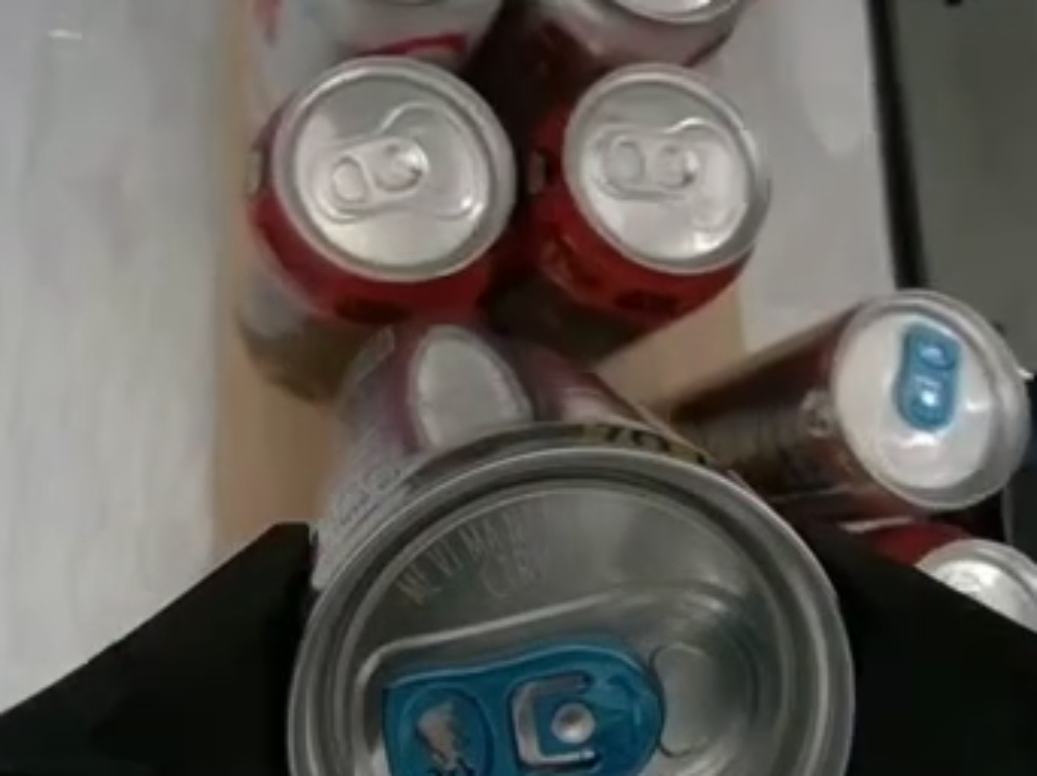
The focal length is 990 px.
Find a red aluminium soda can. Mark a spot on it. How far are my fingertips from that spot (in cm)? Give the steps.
Where the fingertips would meet: at (527, 566), depth ≈ 11.0 cm
Red aluminium soda can: at (647, 177), depth ≈ 24.0 cm
Ahead = object depth - fingertip depth = 24.0 - 11.0 = 13.0 cm
Right of the fingertips ≈ 4.2 cm
Down from the fingertips ≈ -7.2 cm
Distance = √(ahead² + right² + down²) = √(13.0² + 4.2² + (-7.2)²) = 15.4 cm
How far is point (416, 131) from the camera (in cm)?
22.9
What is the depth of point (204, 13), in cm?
40.2
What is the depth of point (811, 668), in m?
0.09
